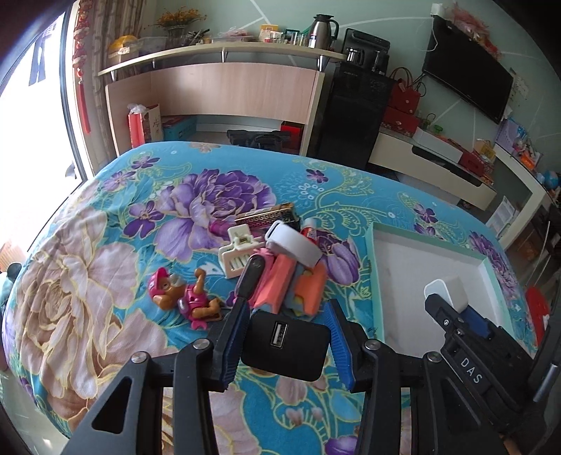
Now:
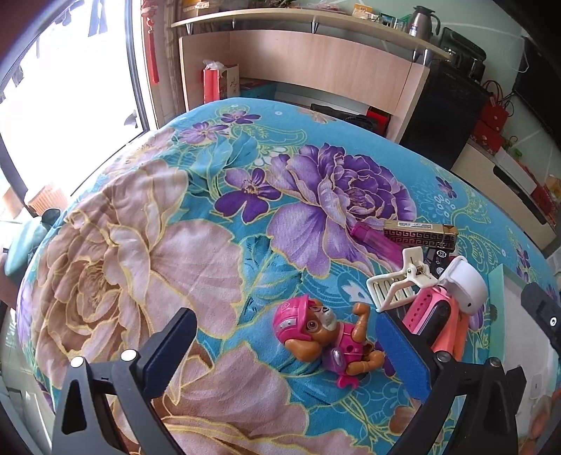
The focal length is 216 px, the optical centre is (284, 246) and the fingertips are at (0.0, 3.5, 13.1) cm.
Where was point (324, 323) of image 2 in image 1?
[171, 282]
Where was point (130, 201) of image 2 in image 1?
[73, 238]
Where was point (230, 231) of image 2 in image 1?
[132, 246]
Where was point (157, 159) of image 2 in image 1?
[87, 206]
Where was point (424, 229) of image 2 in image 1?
[265, 212]
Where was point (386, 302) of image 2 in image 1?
[227, 270]
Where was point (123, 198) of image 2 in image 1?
[68, 237]
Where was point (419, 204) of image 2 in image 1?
[280, 195]
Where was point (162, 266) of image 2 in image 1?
[94, 274]
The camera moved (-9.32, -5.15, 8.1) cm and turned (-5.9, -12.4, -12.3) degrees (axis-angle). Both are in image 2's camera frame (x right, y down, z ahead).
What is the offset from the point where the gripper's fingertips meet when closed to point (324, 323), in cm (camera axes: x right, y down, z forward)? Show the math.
Same point in image 1: (171, 282)
Lens distortion: too large to triangulate
Estimated depth ≈ 12.4 cm
Right of the camera ≈ 2.4 cm
Down from the camera ≈ 4.7 cm
Offset = (right, down, depth) − fingertips = (2.4, 4.7, 12.4) − (0.0, 3.5, 13.1) = (2.4, 1.2, -0.7) cm
Between the fingers? maybe
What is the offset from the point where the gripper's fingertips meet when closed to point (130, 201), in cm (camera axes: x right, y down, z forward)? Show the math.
Same point in image 1: (73, 238)
Lens distortion: too large to triangulate
Estimated depth ≈ 18.5 cm
Right of the camera ≈ -16.5 cm
Down from the camera ≈ -4.9 cm
Offset = (right, down, depth) − fingertips = (-16.5, -4.9, 18.5) − (0.0, 3.5, 13.1) = (-16.5, -8.4, 5.4) cm
Between the fingers? no
